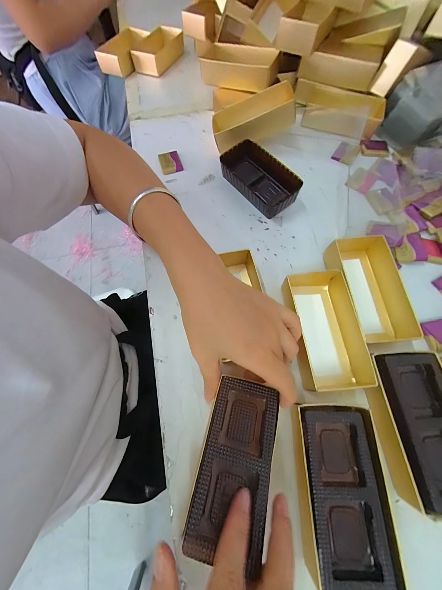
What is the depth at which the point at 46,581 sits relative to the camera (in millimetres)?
628

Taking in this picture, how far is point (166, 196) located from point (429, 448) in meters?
0.310

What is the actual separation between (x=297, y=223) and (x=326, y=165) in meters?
0.127

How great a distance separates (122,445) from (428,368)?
1.190 feet

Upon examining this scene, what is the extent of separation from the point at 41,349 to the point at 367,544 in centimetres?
29.6

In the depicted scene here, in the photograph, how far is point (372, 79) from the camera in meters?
0.348

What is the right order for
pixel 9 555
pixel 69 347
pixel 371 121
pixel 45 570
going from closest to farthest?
pixel 9 555 → pixel 69 347 → pixel 371 121 → pixel 45 570

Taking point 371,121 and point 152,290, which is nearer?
point 152,290

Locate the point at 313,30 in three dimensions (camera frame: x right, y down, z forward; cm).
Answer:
(12.6, -36.7, 31.2)

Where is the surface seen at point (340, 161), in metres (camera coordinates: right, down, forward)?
(0.182, -0.205, 0.342)

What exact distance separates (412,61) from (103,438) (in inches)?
25.97

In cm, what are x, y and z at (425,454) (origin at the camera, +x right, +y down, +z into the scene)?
(16.1, 12.7, 17.1)

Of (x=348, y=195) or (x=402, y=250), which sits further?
(x=348, y=195)

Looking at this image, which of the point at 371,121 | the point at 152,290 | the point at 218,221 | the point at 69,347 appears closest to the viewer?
the point at 69,347

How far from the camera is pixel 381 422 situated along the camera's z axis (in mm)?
196

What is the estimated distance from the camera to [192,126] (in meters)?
0.373

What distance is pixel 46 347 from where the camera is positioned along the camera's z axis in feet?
0.611

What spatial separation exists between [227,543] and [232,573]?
11 millimetres

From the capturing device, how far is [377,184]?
31.7 centimetres

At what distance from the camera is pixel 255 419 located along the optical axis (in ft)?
0.568

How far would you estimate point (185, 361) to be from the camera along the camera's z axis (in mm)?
224

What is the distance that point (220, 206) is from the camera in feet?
1.001

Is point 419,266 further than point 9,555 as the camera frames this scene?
Yes
